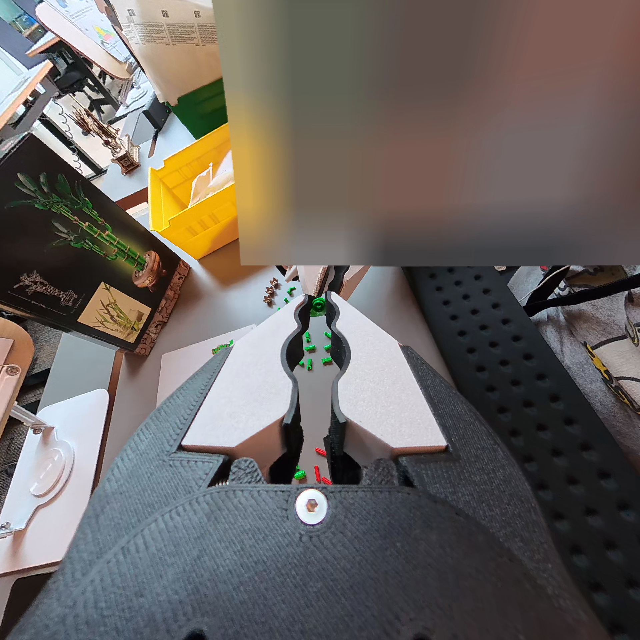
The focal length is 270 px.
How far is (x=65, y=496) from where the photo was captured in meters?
0.38

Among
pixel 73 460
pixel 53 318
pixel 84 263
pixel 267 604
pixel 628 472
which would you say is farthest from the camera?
pixel 73 460

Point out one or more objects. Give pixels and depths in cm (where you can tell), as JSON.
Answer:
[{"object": "black perforated mat", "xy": [519, 381], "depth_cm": 26.8}, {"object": "instruction sheet", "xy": [187, 367]}, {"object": "yellow bin", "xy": [194, 207], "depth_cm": 44.2}, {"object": "grey table", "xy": [214, 291], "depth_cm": 48.7}]

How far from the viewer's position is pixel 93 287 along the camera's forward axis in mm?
381

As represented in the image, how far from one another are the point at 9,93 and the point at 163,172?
2.61 metres

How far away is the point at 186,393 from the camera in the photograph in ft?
0.26

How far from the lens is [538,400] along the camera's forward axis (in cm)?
25.7

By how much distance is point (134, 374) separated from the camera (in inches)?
17.83

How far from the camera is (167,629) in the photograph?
0.124ft

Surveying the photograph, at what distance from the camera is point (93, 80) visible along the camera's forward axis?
10.075 feet

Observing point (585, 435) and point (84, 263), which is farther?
point (84, 263)

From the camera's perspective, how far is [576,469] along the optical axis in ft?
0.75

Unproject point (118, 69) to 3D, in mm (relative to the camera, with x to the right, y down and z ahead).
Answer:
(-669, -830, 891)

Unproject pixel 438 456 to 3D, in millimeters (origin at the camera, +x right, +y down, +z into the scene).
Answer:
(28, 32, 62)

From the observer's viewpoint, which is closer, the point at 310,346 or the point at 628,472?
the point at 628,472

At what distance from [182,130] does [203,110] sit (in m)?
0.19

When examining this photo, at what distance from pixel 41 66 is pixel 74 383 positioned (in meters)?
3.00
